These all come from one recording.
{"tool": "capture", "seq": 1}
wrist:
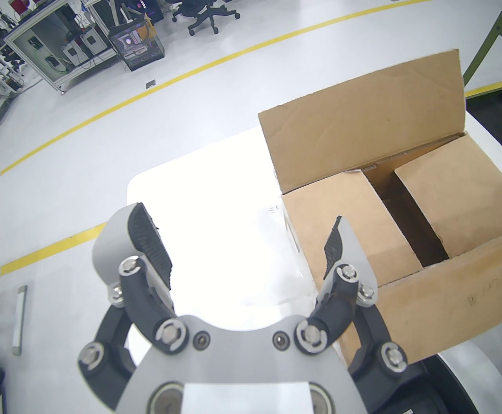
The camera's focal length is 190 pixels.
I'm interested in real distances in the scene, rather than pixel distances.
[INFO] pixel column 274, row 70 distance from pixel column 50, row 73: 301 centimeters
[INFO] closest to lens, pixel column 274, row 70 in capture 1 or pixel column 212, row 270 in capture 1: pixel column 212, row 270 in capture 1
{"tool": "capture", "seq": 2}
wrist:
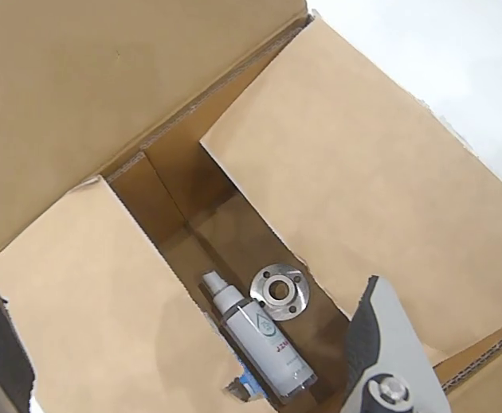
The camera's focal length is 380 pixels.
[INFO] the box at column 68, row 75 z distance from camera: 23 centimeters
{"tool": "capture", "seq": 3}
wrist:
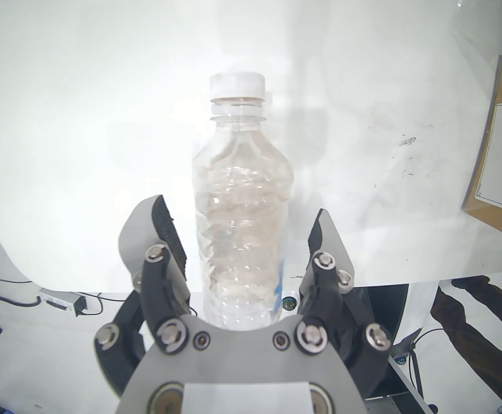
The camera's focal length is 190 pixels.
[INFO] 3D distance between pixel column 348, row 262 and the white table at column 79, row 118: 21 centimeters
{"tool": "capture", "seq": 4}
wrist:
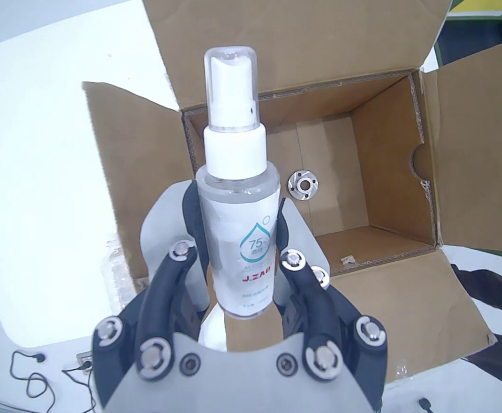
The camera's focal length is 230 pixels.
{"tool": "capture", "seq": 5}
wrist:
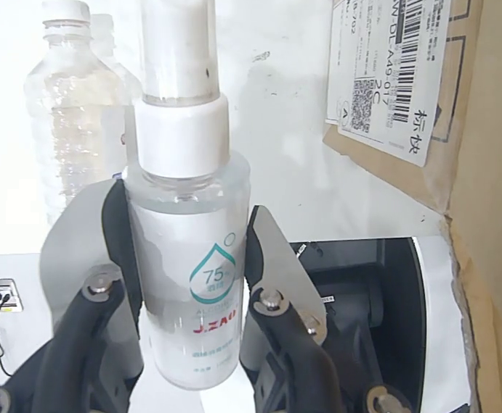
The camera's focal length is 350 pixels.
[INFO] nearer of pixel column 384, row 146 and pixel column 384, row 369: pixel column 384, row 146
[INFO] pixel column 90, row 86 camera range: 22 centimeters
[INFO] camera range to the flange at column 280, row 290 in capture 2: 37 centimeters
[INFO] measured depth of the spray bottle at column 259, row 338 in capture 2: 33 centimeters
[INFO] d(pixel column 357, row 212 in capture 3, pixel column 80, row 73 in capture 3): 25 centimeters
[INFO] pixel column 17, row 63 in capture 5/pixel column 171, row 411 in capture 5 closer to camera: pixel column 17, row 63 in capture 5
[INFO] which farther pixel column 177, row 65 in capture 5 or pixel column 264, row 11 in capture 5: pixel column 264, row 11 in capture 5
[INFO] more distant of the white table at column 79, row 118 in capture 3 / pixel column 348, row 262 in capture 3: the white table at column 79, row 118 in capture 3
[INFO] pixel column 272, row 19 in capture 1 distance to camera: 205 centimeters
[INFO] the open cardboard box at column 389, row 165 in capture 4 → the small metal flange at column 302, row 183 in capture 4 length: 14 centimeters
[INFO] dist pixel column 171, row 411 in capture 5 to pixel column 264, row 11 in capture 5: 128 centimeters
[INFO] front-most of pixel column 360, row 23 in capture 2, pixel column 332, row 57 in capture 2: pixel column 332, row 57 in capture 2
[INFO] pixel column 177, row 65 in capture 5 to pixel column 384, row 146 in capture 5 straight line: 12 centimeters
